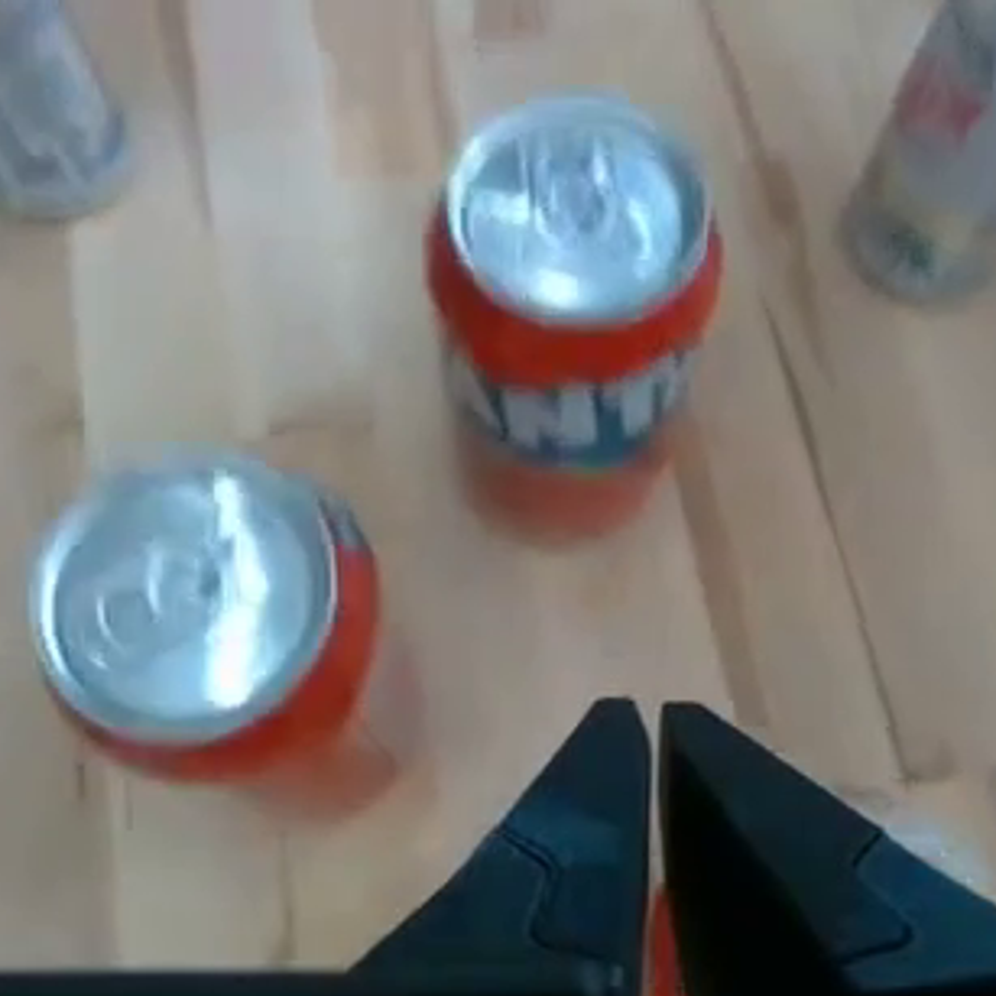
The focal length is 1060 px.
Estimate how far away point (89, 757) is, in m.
0.297
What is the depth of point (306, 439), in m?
0.329
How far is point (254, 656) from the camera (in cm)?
18.4
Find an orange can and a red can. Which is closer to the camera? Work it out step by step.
Orange can: pixel (228, 676), depth ≈ 18.3 cm
Red can: pixel (572, 241), depth ≈ 21.3 cm
Depths: 18.3 < 21.3
Closer to the camera: orange can
